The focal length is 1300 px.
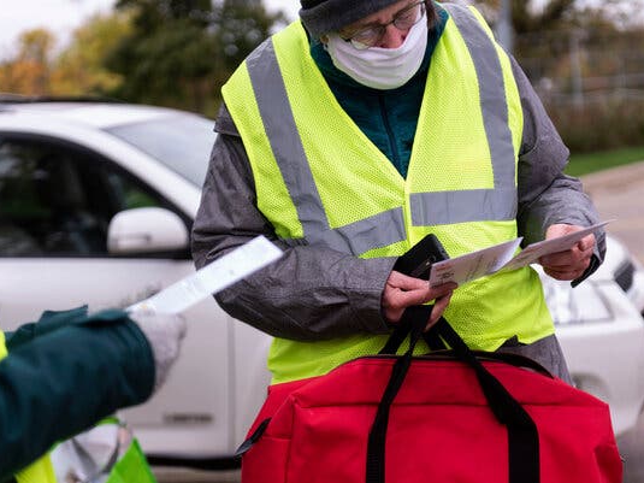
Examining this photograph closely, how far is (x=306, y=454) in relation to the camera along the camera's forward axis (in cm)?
230

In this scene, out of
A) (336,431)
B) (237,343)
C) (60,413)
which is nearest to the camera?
(60,413)

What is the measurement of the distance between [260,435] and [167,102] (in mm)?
30959

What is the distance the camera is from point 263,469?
2347 mm

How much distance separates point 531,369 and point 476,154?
1.41 feet

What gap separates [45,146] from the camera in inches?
196

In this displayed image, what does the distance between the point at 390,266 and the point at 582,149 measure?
61.9 ft

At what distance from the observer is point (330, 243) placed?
2.50 m

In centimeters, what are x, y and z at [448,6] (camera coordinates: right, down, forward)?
(27, -50, 277)

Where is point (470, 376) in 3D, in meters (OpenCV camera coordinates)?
(0.27, 0.24, 2.33)

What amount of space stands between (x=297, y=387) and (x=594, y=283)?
2345 mm

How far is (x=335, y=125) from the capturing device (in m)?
2.53

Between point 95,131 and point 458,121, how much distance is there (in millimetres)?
2575

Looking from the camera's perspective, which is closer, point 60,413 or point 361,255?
point 60,413

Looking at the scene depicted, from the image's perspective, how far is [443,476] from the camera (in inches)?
90.4

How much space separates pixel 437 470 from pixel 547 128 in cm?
79

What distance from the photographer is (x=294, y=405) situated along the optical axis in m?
2.31

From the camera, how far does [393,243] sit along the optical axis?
97.5 inches

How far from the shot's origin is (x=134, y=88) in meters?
33.6

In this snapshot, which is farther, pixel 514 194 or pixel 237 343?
pixel 237 343

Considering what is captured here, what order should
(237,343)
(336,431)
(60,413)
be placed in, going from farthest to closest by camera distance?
1. (237,343)
2. (336,431)
3. (60,413)

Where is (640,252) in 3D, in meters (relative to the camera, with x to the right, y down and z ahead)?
(2.58, 0.09, 10.48)

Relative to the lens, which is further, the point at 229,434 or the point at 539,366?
the point at 229,434
